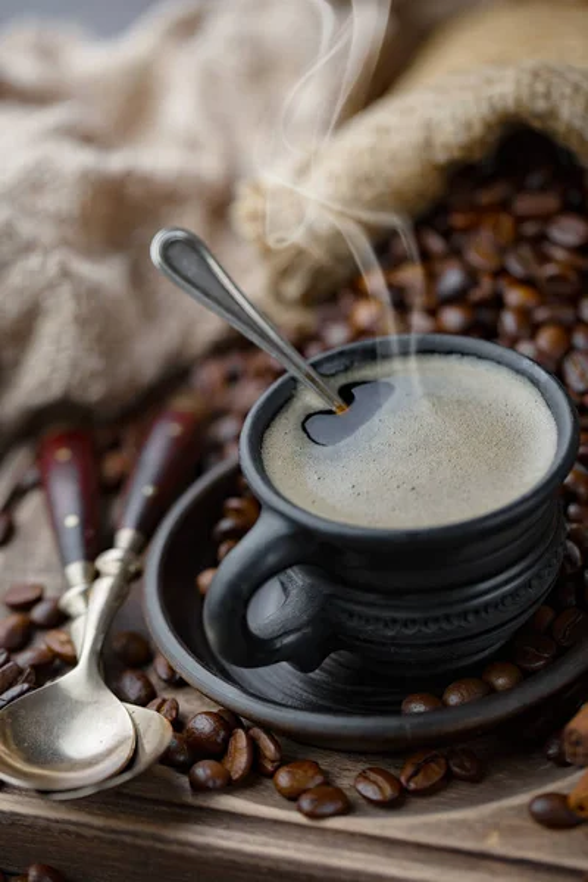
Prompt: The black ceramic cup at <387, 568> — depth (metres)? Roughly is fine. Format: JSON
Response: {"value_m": 0.34}

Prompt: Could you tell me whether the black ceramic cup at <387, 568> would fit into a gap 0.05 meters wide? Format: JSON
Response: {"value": false}

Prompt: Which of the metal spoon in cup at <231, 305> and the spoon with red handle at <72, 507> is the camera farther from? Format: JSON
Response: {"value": "spoon with red handle"}

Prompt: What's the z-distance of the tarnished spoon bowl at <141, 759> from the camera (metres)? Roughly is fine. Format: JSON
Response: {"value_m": 0.36}

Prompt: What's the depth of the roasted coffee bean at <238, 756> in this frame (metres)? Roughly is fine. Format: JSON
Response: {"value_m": 0.36}

